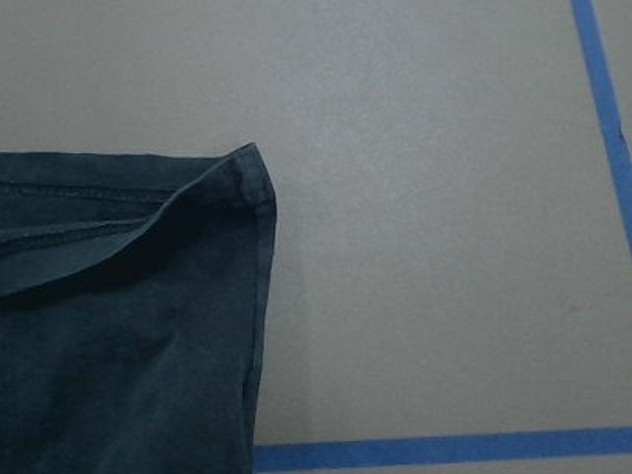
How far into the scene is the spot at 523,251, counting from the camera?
around 12.1 inches
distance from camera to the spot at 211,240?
around 11.6 inches
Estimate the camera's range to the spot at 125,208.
around 11.8 inches
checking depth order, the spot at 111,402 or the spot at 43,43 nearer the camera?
the spot at 111,402
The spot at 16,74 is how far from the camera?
around 12.7 inches
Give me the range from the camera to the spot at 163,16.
around 13.4 inches
